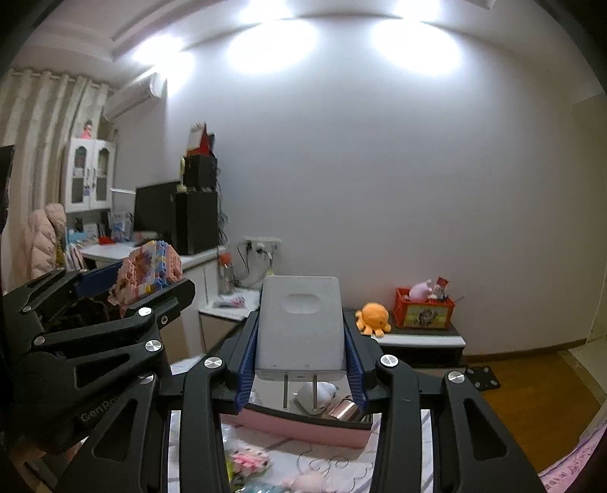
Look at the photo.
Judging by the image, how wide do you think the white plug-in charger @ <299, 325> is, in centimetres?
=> 3.6 cm
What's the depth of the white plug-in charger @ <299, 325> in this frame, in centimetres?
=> 9.4 cm
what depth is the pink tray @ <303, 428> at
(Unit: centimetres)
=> 23.9 cm
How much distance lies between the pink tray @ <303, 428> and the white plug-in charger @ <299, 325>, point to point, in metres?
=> 0.235 m
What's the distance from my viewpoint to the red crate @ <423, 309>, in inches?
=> 42.7 in
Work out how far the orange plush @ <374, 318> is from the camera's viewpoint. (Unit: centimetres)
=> 106.9 cm
